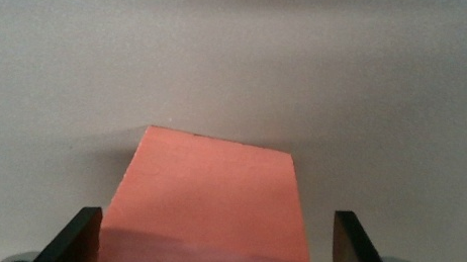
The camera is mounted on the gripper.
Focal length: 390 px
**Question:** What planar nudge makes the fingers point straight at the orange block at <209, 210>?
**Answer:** 0.0 in left and 1.0 in up

